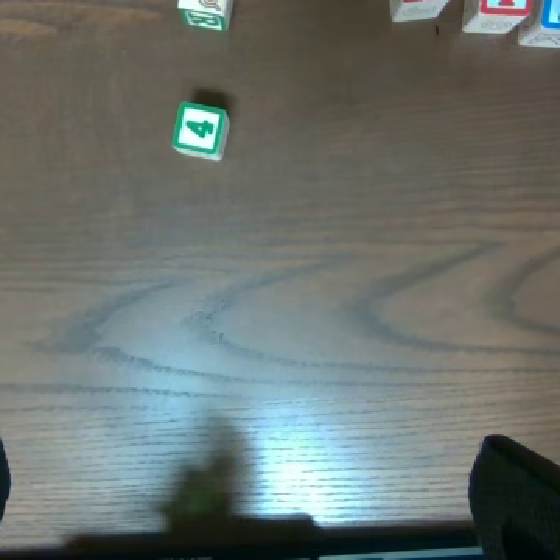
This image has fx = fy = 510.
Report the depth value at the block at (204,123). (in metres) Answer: Roughly 0.319 metres.
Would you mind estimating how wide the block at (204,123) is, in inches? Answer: About 1.2 inches.
